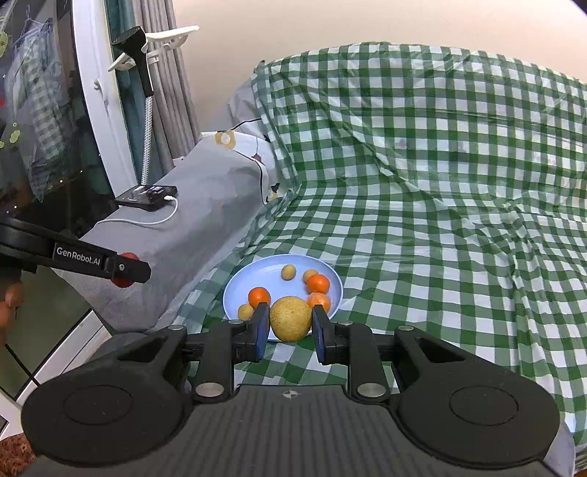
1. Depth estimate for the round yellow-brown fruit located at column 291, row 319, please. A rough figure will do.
13cm or so.
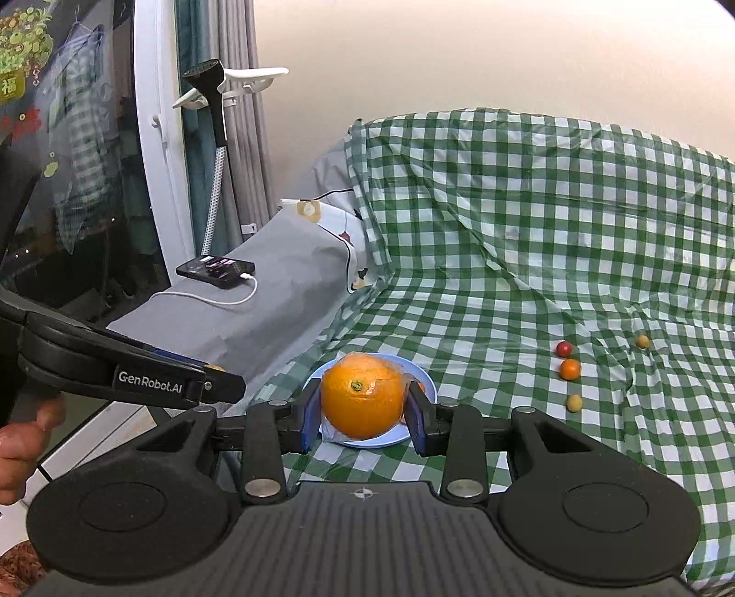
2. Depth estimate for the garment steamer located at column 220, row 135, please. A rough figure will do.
81cm or so.
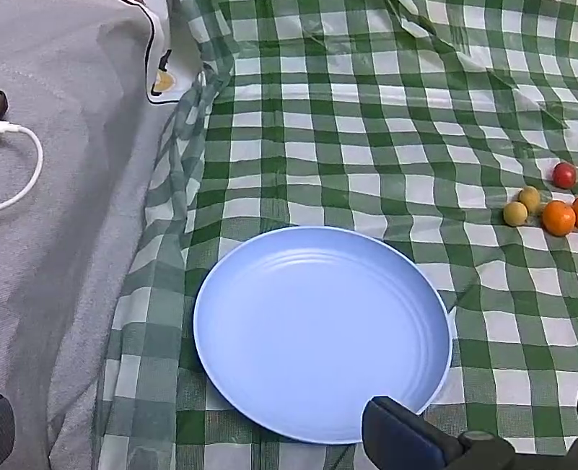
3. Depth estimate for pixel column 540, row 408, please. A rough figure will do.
38cm or so.
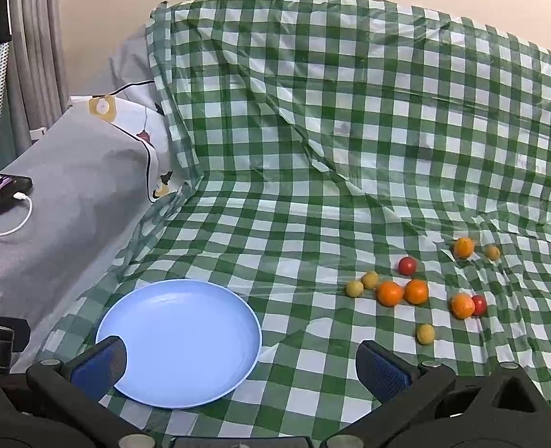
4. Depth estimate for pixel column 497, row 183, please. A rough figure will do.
67cm or so.
